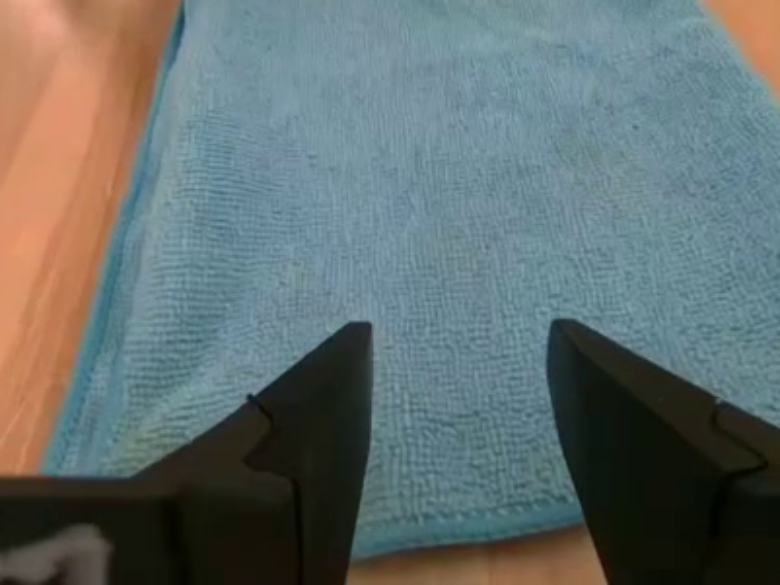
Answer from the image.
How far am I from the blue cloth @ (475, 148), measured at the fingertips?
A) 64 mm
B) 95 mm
B) 95 mm
